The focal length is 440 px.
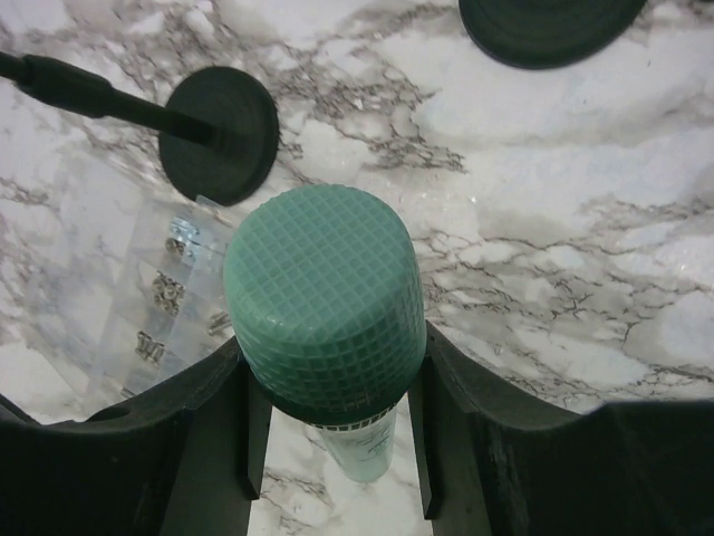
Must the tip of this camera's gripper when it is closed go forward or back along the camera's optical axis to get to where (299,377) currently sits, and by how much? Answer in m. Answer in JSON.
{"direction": "back", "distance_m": 0.067}

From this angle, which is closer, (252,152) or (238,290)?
(238,290)

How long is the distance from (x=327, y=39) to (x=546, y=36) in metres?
0.151

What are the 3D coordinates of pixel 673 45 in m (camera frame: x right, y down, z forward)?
(0.176, -0.126, 0.243)

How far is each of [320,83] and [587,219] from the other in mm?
206

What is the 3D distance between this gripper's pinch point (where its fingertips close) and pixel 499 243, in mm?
169

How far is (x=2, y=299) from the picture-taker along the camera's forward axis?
470mm

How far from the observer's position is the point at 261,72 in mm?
339

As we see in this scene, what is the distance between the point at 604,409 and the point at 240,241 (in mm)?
69

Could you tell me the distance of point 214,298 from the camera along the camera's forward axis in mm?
361

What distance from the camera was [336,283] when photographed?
0.255 ft

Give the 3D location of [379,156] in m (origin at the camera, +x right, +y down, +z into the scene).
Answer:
(0.014, -0.080, 0.308)

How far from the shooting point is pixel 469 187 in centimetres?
28.8

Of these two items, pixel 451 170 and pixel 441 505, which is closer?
pixel 441 505

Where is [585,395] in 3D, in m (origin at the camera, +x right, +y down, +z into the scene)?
(0.140, 0.078, 0.269)

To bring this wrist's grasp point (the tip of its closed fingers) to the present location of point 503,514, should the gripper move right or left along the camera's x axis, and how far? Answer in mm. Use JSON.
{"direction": "right", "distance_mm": 25}

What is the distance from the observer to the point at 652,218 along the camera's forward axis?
251mm

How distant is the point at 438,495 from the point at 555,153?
0.239 m

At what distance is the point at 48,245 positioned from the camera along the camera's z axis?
17.26 inches

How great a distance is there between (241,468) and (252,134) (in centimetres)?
27.7

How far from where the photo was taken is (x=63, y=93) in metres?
0.228

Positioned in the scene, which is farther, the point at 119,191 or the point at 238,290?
the point at 119,191

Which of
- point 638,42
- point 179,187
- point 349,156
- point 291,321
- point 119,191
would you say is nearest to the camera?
point 291,321

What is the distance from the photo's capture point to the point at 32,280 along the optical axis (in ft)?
1.476

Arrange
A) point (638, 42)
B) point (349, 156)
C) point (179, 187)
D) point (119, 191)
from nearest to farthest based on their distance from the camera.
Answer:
point (638, 42), point (349, 156), point (179, 187), point (119, 191)

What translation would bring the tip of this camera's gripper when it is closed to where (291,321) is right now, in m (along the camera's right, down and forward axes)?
(-0.006, -0.011, -0.073)

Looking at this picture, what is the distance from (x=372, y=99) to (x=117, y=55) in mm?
253
